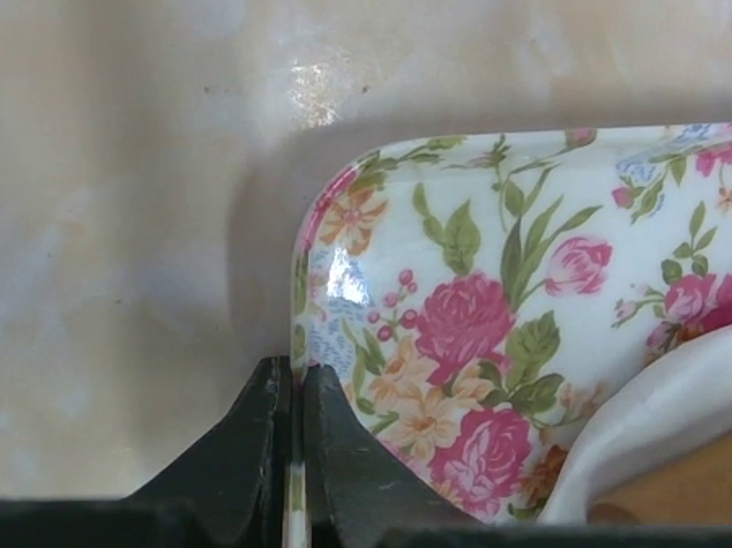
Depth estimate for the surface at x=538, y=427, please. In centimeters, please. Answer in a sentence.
The surface at x=538, y=427 sits 18.6 cm from the camera.
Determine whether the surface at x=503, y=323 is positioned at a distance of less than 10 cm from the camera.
no
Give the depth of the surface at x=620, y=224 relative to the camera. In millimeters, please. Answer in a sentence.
The surface at x=620, y=224 is at a depth of 178 mm.
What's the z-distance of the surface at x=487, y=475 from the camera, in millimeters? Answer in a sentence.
The distance between the lens and the surface at x=487, y=475 is 183 mm.
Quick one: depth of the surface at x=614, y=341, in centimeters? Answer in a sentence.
Along the camera's viewing axis, the surface at x=614, y=341 is 18.9 cm out.
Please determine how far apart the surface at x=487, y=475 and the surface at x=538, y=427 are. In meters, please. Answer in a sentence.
Between the surface at x=487, y=475 and the surface at x=538, y=427, the distance is 0.018 m.
